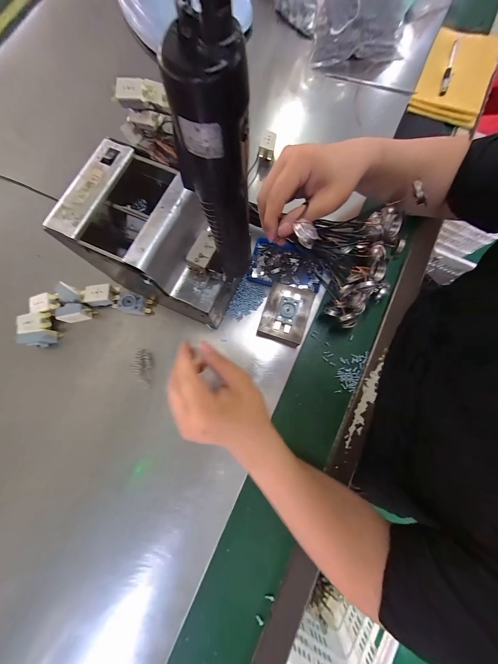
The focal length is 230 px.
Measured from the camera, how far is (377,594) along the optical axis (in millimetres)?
237

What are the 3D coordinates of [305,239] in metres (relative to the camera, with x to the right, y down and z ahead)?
(0.052, -0.085, 0.213)

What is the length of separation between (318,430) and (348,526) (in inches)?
4.44

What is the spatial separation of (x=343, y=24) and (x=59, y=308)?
71.8 centimetres

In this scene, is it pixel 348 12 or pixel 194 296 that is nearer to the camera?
pixel 194 296

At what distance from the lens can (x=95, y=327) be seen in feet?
1.194

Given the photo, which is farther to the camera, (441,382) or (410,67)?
(410,67)

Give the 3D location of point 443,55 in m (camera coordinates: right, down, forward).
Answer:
(0.407, -0.579, 0.481)

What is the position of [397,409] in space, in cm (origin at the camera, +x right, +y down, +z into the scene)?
(22.2, 11.6, 34.2)

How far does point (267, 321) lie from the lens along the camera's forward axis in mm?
329

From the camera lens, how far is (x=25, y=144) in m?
0.441

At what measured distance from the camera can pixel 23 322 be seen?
34.0cm

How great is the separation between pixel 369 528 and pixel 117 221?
19.00 inches

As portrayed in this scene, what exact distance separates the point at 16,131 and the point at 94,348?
45.3cm

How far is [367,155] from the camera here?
0.842 feet

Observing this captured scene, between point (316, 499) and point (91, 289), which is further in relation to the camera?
point (91, 289)

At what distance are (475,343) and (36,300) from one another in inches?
25.16

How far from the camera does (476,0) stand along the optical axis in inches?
21.65

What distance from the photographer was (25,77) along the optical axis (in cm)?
39.0

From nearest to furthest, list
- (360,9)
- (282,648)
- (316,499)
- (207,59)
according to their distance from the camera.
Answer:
(207,59) < (316,499) < (282,648) < (360,9)

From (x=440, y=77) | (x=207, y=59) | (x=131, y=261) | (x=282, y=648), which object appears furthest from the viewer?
(x=440, y=77)

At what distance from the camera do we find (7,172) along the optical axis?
45.3 cm

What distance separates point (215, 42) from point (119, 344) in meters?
0.356
